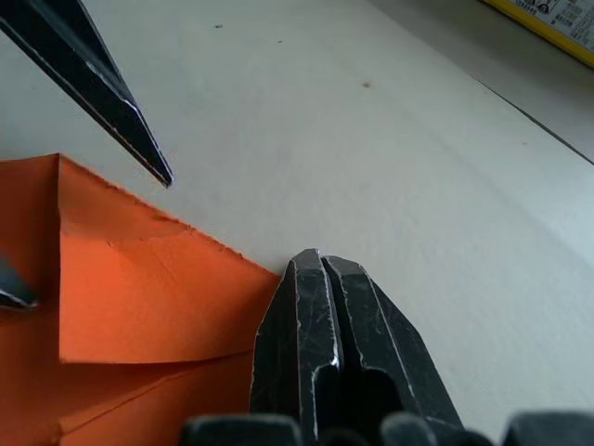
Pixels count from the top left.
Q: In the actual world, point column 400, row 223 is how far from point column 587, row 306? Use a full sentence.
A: The straight-line distance between point column 400, row 223 and point column 587, row 306 is 5.9 centimetres.
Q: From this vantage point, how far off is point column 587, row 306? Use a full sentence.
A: From the lens, point column 587, row 306 is about 10.7 centimetres away.
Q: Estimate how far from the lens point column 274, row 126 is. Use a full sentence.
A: From the viewpoint of this photo, point column 274, row 126 is 13.7 centimetres away.
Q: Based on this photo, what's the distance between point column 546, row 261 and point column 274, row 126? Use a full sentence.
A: The distance from point column 546, row 261 to point column 274, row 126 is 10.3 centimetres.
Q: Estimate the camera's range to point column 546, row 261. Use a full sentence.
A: The camera sees point column 546, row 261 at a depth of 11.5 centimetres.
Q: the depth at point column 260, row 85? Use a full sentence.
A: Seen from the camera, point column 260, row 85 lies at a depth of 14.9 centimetres.
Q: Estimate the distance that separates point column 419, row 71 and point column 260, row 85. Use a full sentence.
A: In the real scene, point column 419, row 71 and point column 260, row 85 are separated by 8.0 centimetres, point to point.
